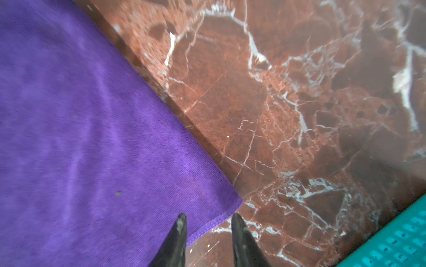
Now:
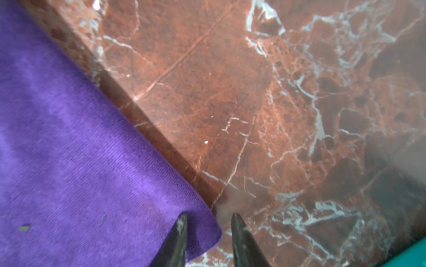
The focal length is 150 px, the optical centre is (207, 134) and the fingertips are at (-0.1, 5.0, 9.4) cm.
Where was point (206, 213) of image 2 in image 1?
[230, 184]
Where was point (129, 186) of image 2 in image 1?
[181, 165]
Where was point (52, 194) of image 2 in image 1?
[136, 171]
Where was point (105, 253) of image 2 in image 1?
[164, 214]
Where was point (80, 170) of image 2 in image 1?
[153, 155]
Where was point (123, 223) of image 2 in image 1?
[176, 192]
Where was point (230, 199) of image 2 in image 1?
[246, 176]
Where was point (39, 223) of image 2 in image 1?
[126, 191]
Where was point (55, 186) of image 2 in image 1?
[138, 166]
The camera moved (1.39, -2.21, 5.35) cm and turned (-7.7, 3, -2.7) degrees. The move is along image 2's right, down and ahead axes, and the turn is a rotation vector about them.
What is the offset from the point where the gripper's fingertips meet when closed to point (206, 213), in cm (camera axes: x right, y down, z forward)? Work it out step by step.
Match in image 1: (230, 184)
Lens distortion: small
Corrected for the turn = (230, 184) rotated by (7.7, -3, 2.7) degrees = (220, 163)
Parallax in y = 163 - 213 = -50 px
Pixels from centre = 163 - 134 = 29 px
Depth = (focal length * move down - pixels from centre * move ahead) / parallax = (150 * (-2.21) - 29 * 5.35) / (-50) = (-331.5 - 155.15) / (-50) = -486.65 / (-50) = 9.7 cm
Right of the camera ~ -0.1 cm
Down from the camera ~ 4.8 cm
Offset = (right, down, depth) - fingertips = (-0.1, 4.8, 9.7) - (-0.1, 5.0, 9.4) = (0.0, -0.2, 0.3) cm
Between the fingers? yes
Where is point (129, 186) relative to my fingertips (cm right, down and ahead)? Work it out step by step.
Match in image 1: (181, 165)
Lens distortion: small
Corrected for the turn = (181, 165) rotated by (7.7, -3, 2.7) degrees = (172, 143)
Parallax in x = 172 - 129 = 43 px
Pixels from centre = 172 - 207 = -35 px
Depth = (focal length * move right - pixels from centre * move ahead) / parallax = (150 * 1.39 - (-35) * 5.35) / 43 = (208.5 - (-187.25)) / 43 = 395.75 / 43 = 9.2 cm
Right of the camera ~ -4.8 cm
Down from the camera ~ 3.0 cm
Offset = (right, down, depth) - fingertips = (-4.8, 3.0, 9.2) - (-0.1, 5.0, 9.4) = (-4.7, -2.0, -0.2) cm
Between the fingers? no
